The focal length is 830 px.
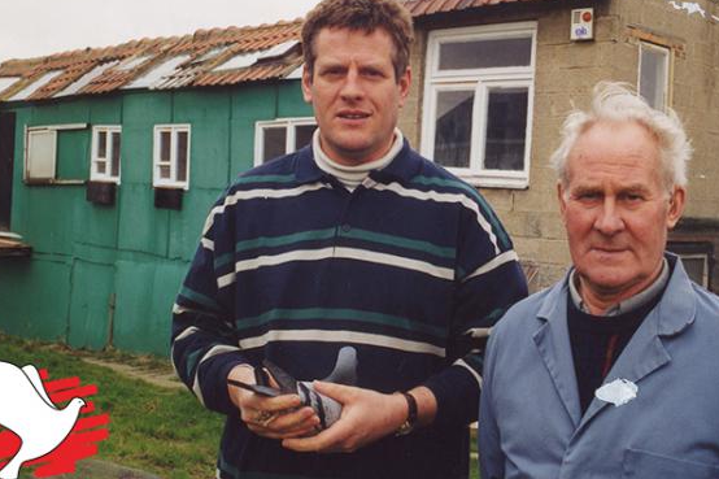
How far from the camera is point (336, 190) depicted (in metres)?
1.61

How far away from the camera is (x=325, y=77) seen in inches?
62.0

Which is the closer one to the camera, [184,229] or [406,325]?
[406,325]

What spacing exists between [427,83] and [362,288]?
4.51m

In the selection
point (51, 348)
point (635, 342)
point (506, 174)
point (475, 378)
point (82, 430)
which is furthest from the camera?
point (51, 348)

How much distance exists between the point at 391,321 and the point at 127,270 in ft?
24.4

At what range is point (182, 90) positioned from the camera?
8.41 m

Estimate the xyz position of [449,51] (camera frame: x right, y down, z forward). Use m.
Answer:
(0.63, -1.32, 5.79)

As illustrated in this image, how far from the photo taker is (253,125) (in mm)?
8021

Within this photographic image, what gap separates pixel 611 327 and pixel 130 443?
4144 mm

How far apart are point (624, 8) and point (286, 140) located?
146 inches

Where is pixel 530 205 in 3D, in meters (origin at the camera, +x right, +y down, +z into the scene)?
(1.11, -0.22, 5.36)

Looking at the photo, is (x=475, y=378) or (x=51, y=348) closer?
(x=475, y=378)

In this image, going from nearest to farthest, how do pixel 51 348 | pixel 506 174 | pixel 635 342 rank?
pixel 635 342 < pixel 506 174 < pixel 51 348

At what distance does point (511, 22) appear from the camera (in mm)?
5386

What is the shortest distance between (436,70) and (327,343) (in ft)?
14.9

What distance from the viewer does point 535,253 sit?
5344mm

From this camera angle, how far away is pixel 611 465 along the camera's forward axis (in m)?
1.19

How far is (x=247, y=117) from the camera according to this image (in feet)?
26.5

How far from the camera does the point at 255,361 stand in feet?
5.27

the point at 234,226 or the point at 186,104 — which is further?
the point at 186,104

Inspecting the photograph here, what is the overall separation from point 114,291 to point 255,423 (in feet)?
23.6

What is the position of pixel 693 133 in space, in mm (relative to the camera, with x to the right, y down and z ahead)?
(2283, -727, 5612)
